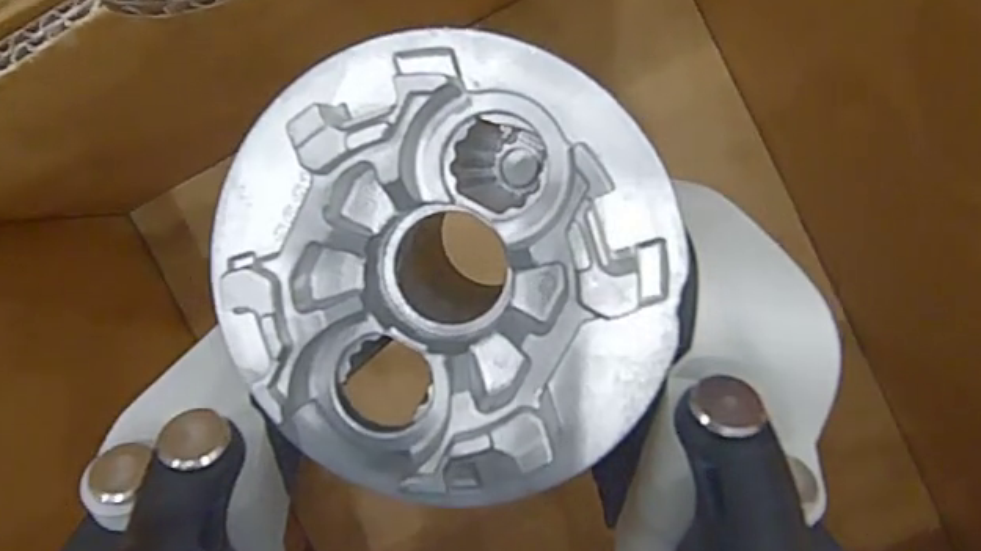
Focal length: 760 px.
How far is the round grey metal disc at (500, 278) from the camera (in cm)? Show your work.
True size ≈ 5.7 cm
Edges: (217, 207), (678, 323)
Apparent size = √((678 − 217)² + (323 − 207)²) = 475 px
Depth = focal length × true size / apparent size = 760 × 5.7 / 475 = 9.1 cm
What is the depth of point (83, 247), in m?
0.237
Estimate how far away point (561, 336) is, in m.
0.088
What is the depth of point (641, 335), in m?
0.087
